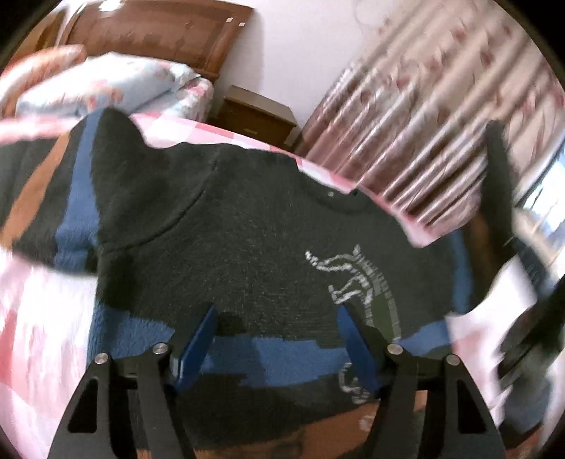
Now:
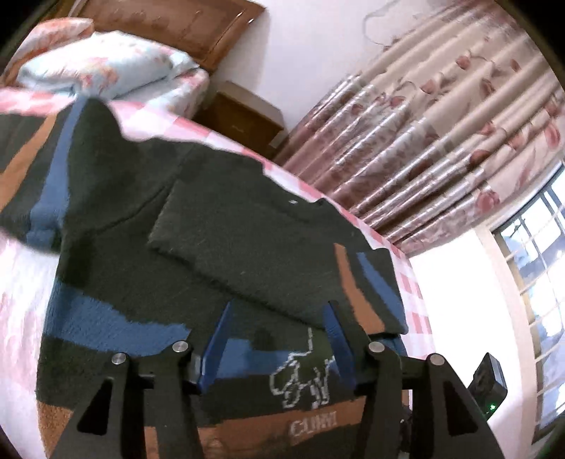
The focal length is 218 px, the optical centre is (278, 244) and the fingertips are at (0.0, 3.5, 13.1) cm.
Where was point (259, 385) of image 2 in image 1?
[330, 384]
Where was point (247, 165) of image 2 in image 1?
[281, 162]
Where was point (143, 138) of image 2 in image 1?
[169, 145]
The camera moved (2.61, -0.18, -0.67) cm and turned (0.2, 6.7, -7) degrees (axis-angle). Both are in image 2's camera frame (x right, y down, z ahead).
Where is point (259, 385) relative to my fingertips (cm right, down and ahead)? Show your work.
Same point in image 1: (330, 384)
Lens distortion: too large to triangulate
Depth ≈ 14.9 cm
Right of the camera ≈ -1.6 cm
Down from the camera ≈ 11.4 cm
From the fingertips = (right, down, depth) - fingertips = (-1.6, 11.4, 14.9) - (0.0, 3.5, 13.1) = (-1.6, 7.9, 1.8) cm
Between the fingers? no
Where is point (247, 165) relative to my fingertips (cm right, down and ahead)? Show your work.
Same point in image 1: (281, 162)
Lens distortion: too large to triangulate
Depth ≈ 29.1 cm
Right of the camera ≈ -4.5 cm
Down from the camera ≈ -11.1 cm
From the fingertips = (right, down, depth) - fingertips = (-4.5, -11.1, 29.1) - (0.0, 3.5, 13.1) = (-4.5, -14.6, 16.0) cm
Between the fingers? no
